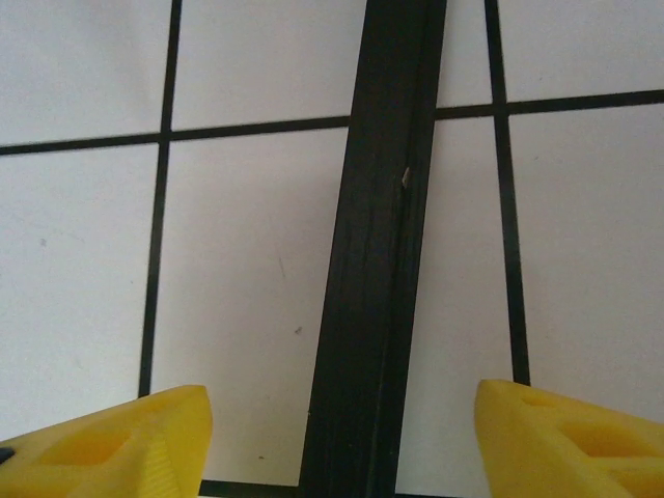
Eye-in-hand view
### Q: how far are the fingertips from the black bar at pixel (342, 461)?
13 mm in a straight line.

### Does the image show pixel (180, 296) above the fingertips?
Yes.

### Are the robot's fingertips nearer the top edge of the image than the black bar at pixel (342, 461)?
Yes.

